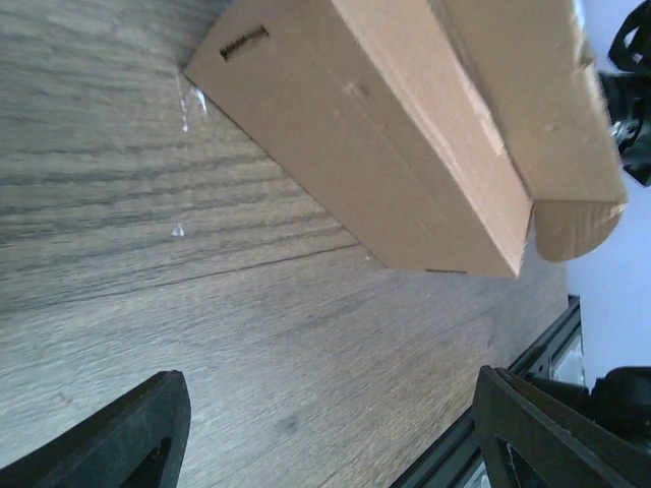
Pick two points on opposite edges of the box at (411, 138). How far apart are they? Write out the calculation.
Actual size ≈ 16.6 cm
Edge pixels: (253, 138), (610, 138)
Size in the image = 610 − 253 = 357 px
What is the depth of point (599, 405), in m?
0.389
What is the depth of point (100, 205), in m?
0.154
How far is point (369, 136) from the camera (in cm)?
16.8
